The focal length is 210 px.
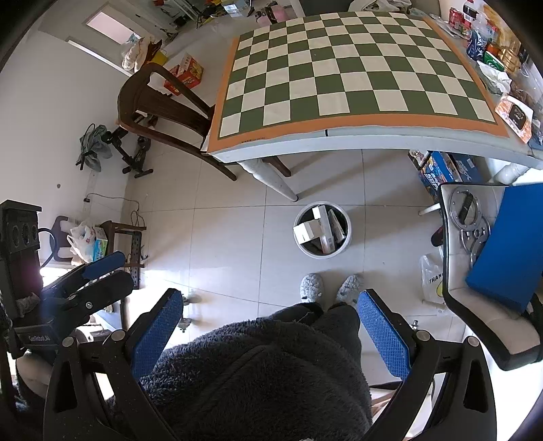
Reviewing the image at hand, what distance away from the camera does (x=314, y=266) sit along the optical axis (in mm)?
1117

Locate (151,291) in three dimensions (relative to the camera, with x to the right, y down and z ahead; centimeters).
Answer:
(-108.2, 56.0, 164.3)

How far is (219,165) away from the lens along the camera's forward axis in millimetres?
1185

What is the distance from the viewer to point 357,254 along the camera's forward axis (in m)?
1.03

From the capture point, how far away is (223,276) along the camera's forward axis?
133.7 centimetres

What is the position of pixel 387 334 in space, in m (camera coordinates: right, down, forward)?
(0.057, 0.050, 0.081)

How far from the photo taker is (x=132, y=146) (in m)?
1.89

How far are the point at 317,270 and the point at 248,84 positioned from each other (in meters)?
0.94

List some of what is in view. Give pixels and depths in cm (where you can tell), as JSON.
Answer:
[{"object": "white chair", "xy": [475, 299]}, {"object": "white round bin", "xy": [321, 234], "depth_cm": 86.8}, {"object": "checkered table", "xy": [339, 68], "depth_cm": 43.5}, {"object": "dark wooden chair", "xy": [160, 102], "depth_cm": 77.0}]

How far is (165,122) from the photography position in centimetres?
196.9

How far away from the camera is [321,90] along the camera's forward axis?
17.68 inches

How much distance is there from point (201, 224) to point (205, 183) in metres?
0.32

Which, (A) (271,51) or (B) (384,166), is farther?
(B) (384,166)

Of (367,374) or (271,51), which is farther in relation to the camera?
(367,374)

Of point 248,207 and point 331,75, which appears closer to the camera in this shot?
point 331,75

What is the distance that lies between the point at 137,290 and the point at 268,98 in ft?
6.74

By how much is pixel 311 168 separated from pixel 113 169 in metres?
2.08

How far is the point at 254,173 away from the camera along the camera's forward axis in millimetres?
764
